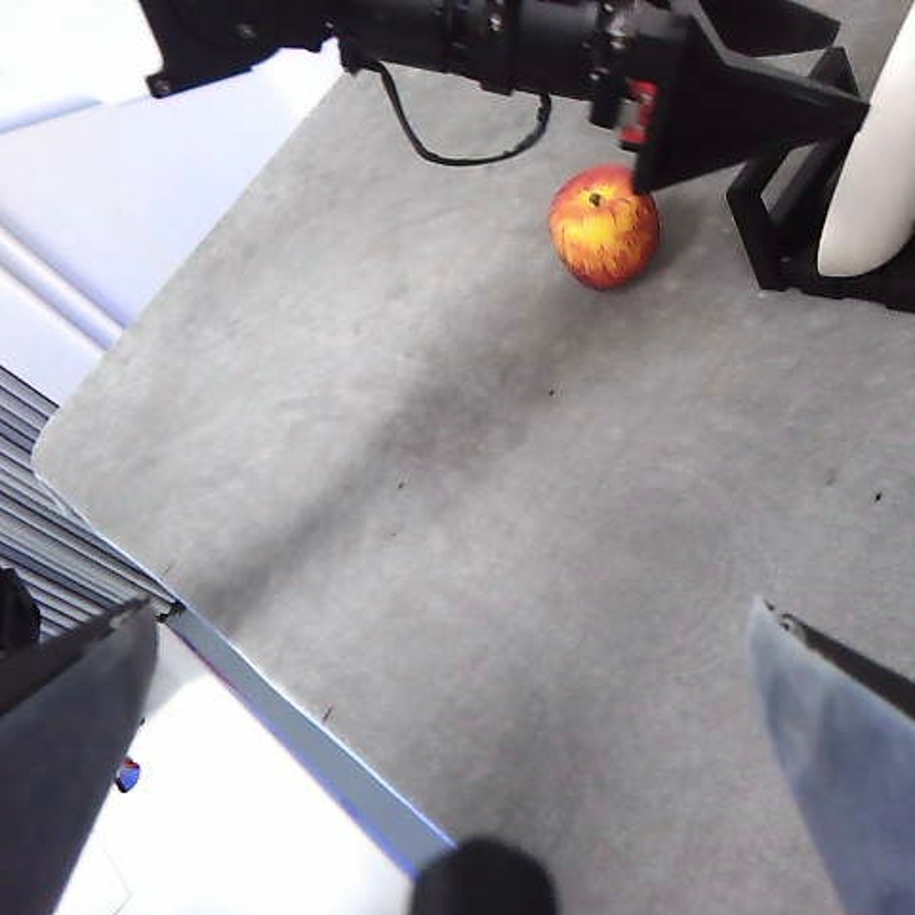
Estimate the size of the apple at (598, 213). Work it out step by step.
Actual span ≈ 7.8 cm
Edge pixels: (578, 173), (632, 280)
Span in pixels = √((632 − 578)² + (280 − 173)²) = 120 px
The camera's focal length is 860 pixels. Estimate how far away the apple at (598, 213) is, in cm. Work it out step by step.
Distance = focal length × actual span / span in pixels = 860 × 7.8 / 120 = 55.9 cm
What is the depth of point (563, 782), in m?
0.42
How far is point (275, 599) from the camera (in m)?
0.59
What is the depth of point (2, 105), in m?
0.31
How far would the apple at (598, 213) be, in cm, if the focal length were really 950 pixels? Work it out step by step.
Distance = focal length × actual span / span in pixels = 950 × 7.8 / 120 = 61.8 cm
